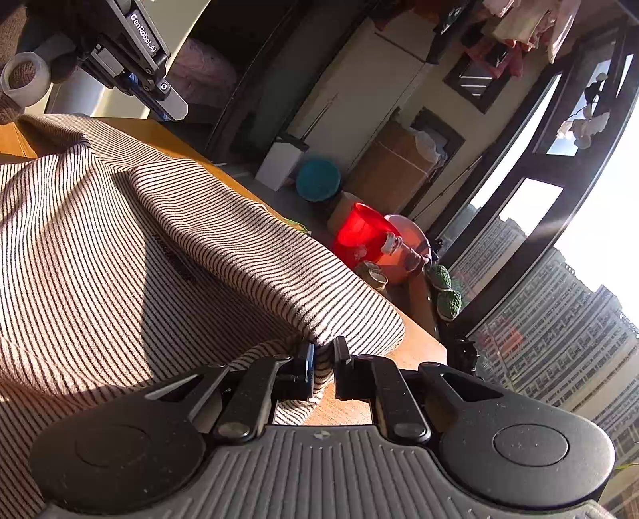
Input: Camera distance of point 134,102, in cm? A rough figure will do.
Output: 70 cm
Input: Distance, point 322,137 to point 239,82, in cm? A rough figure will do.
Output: 93 cm
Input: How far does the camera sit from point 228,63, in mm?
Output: 1700 mm
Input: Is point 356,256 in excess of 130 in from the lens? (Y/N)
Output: N
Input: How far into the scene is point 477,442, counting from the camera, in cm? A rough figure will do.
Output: 5 cm
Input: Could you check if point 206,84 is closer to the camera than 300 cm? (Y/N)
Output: Y
